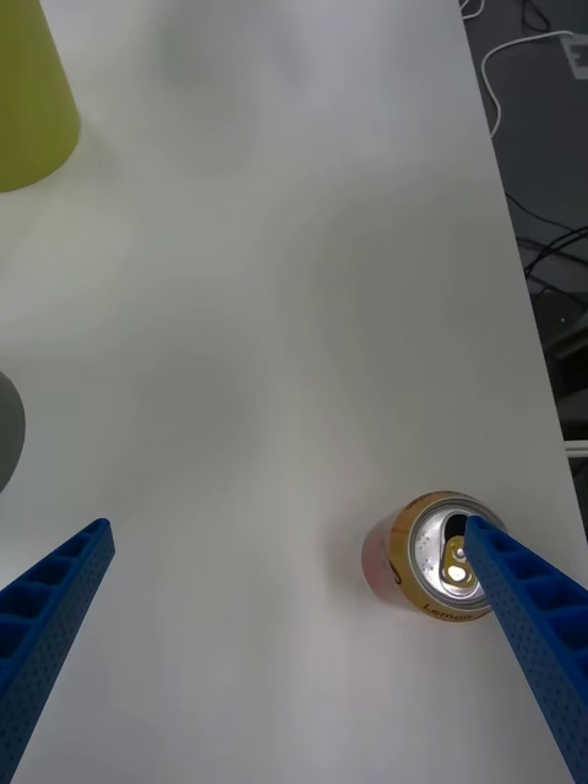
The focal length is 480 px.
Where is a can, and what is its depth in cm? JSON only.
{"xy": [423, 556], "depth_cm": 24.0}
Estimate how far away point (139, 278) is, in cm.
44.3
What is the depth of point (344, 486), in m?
0.375
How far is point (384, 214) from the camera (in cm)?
47.4
